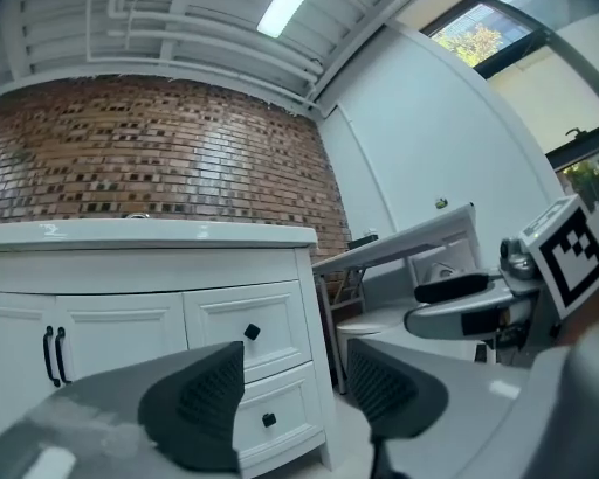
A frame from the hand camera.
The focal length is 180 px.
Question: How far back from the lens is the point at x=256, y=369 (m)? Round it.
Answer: 0.33

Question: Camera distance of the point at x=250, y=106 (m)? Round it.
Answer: 1.29

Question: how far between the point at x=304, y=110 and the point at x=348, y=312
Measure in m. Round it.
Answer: 1.98

